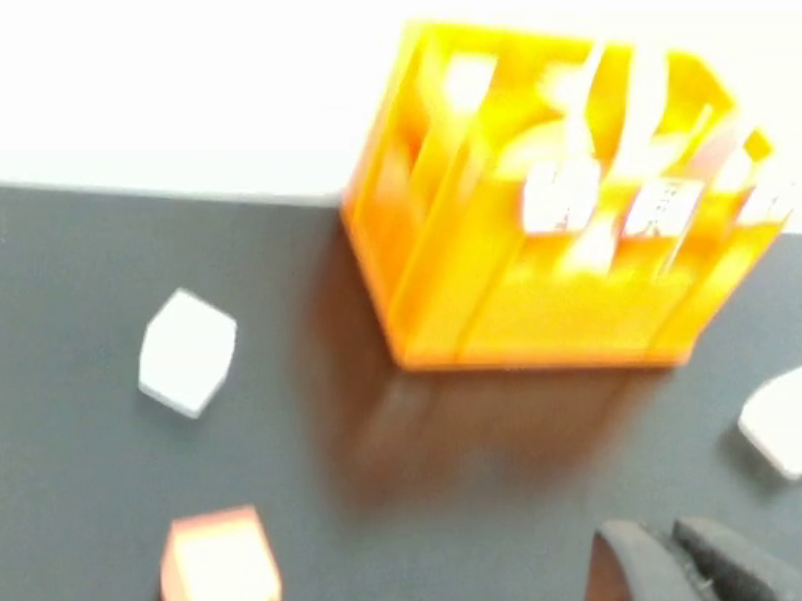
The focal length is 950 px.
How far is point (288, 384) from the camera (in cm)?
52.1
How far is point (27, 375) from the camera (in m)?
0.482
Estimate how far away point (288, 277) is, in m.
0.582
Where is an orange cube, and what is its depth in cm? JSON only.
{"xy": [220, 581], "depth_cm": 38.6}
